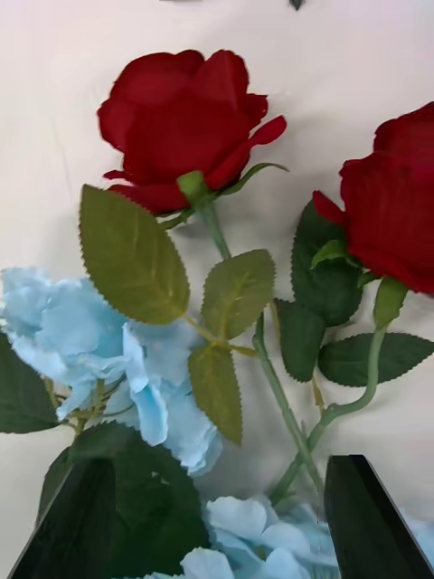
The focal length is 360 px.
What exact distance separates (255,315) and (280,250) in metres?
0.050

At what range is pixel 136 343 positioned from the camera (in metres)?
0.179

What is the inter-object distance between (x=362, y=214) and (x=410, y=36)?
0.106 meters

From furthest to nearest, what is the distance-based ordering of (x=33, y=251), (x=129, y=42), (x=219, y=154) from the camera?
(x=33, y=251)
(x=129, y=42)
(x=219, y=154)

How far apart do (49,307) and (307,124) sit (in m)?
0.165

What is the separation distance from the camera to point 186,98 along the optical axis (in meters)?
0.140

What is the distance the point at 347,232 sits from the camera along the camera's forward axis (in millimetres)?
153

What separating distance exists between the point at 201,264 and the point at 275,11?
0.476 feet

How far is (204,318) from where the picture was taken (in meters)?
0.176

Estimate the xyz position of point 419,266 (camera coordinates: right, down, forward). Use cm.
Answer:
(7.2, -0.8, 12.2)

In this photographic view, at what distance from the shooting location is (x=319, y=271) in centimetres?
17.8

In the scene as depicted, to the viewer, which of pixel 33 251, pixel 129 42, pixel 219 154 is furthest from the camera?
pixel 33 251

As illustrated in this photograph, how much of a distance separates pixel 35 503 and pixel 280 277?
27.8cm

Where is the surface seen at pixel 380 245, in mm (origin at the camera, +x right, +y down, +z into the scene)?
(63, -17, 134)

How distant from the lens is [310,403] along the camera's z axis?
207 mm

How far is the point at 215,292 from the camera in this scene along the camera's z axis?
16.7 cm

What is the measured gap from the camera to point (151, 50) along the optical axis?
0.217 meters

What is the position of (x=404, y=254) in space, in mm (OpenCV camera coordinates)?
(68, -13, 125)

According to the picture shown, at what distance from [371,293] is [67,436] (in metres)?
0.241

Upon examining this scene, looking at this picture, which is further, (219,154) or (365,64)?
(365,64)

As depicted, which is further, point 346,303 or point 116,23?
point 116,23

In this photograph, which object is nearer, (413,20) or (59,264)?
(413,20)

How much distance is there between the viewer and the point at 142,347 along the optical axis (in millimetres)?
182
